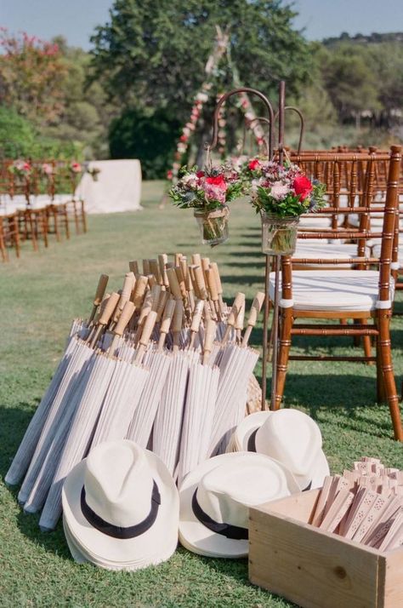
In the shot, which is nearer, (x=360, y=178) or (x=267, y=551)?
(x=267, y=551)

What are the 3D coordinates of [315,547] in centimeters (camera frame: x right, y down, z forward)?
(31, 66, 203)

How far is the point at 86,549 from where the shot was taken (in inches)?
90.0

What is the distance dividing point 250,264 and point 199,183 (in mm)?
5812

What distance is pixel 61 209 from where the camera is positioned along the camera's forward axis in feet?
48.0

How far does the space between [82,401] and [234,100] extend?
17475mm

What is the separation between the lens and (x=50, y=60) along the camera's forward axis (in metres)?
29.2

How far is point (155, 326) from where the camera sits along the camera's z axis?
2932 millimetres

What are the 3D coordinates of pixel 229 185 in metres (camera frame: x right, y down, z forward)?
(0.10, -0.44, 2.77)

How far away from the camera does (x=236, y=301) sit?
2.91 meters

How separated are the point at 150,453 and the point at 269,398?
1.50 meters

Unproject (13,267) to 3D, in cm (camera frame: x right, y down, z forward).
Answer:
(-225, -43, 897)

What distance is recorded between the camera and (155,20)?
29.5m

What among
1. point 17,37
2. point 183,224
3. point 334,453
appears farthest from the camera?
point 17,37

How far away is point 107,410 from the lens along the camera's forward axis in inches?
102

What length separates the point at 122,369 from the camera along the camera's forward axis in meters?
2.59

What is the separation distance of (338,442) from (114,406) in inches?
44.8

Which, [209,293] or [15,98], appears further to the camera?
[15,98]

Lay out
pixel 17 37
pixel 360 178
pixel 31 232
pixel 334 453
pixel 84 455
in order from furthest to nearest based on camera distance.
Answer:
pixel 17 37 → pixel 31 232 → pixel 360 178 → pixel 334 453 → pixel 84 455

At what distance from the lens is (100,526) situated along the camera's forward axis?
2.32m

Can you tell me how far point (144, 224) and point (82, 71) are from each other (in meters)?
32.3

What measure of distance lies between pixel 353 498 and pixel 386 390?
107 cm

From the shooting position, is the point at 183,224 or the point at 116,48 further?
the point at 116,48
